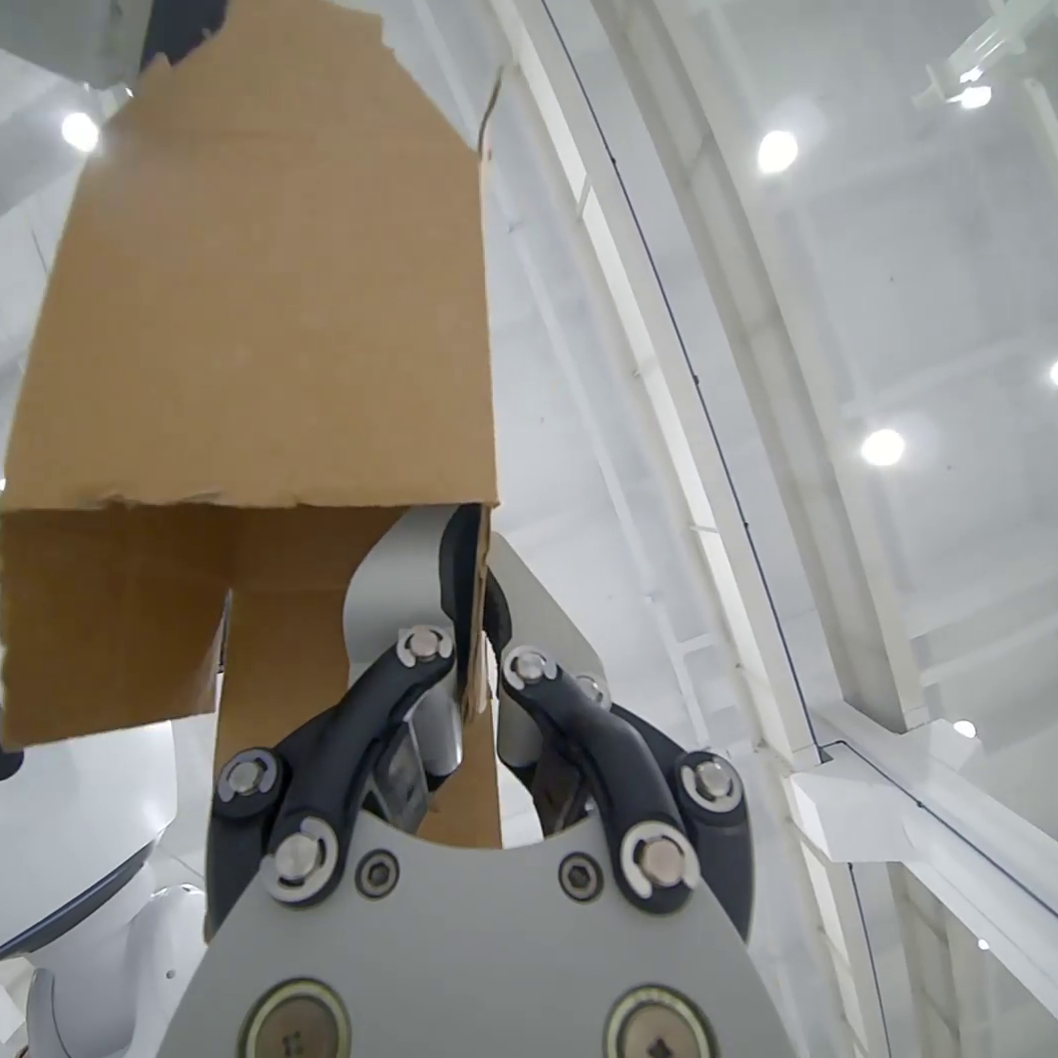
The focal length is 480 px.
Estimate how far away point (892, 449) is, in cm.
350.2
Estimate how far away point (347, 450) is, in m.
0.104
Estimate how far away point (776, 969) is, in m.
4.798
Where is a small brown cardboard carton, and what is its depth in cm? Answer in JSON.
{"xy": [258, 369], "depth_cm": 10.7}
